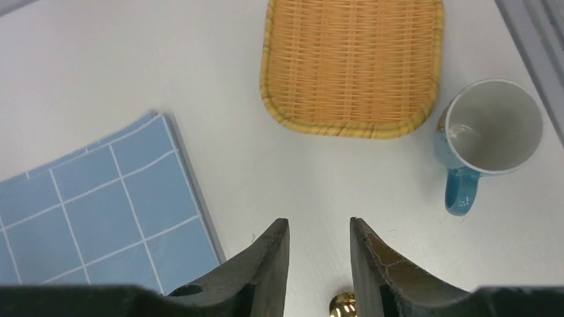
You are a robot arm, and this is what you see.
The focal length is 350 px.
Q: To bring the spoon located at (343, 303) horizontally closer to the mug located at (489, 128), is moving it rightward in the image the wrong way?
A: no
Q: Sweeping a vertical line from the image's left edge toward its right, would it reach the spoon located at (343, 303) before the mug located at (489, 128)?
A: yes
Q: If the picture were mirrored top-to-bottom, would the spoon located at (343, 303) then sit nearer the top edge than the mug located at (489, 128)?
A: yes
